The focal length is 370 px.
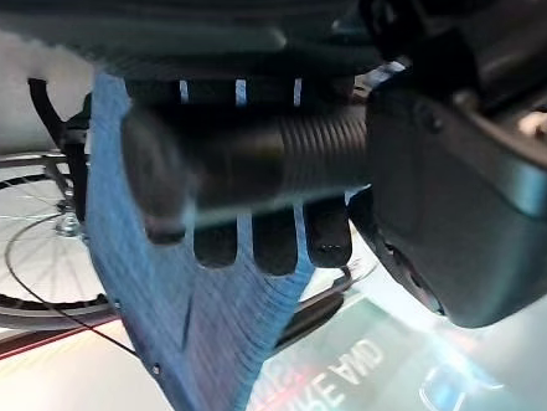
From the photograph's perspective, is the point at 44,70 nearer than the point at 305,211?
No

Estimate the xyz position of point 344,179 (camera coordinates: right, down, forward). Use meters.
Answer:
(0.018, -0.007, 0.099)

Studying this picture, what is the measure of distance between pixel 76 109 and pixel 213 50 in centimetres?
85.2

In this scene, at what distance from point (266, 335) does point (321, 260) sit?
148mm

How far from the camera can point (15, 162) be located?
757 mm

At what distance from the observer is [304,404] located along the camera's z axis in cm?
141.5

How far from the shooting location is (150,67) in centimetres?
7.5

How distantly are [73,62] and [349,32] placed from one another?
2.686 feet

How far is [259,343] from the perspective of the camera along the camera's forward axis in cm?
25.4

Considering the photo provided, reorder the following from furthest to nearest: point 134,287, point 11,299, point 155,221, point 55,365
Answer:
point 55,365 → point 11,299 → point 134,287 → point 155,221

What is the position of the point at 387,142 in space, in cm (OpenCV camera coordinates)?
(2.1, -1.2, 7.0)

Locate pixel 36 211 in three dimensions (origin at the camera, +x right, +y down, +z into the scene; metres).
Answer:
(-0.552, 0.014, 0.850)

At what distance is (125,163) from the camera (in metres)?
0.101

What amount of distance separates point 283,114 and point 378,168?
0.030 m

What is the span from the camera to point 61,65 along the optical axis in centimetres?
71.5

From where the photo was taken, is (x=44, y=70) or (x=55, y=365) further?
(x=55, y=365)

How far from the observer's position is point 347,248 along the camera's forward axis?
12.0cm

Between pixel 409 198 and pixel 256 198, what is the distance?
3.7 centimetres

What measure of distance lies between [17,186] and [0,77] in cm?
23.4

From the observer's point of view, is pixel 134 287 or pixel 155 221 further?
pixel 134 287

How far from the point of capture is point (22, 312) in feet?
1.700

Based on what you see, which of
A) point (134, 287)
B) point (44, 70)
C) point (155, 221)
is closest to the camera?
point (155, 221)

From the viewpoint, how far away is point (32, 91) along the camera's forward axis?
707 mm
